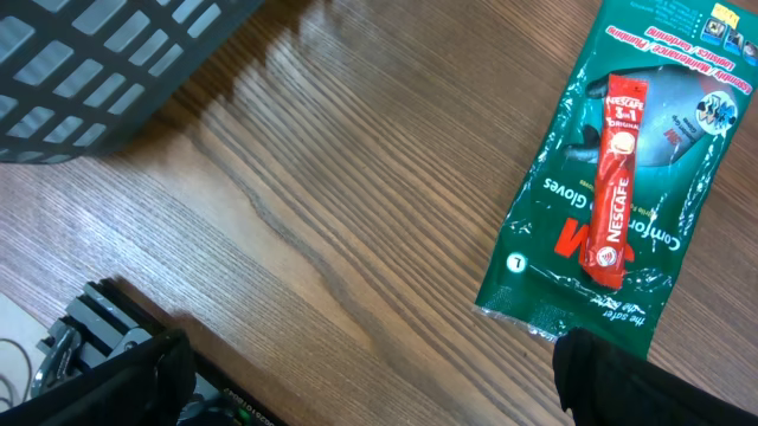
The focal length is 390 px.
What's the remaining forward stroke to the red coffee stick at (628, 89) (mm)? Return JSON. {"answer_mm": 228}
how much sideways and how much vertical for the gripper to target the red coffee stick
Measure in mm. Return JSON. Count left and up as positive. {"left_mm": -186, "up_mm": 30}
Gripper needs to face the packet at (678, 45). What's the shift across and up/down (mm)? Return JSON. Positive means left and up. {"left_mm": -225, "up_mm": 60}
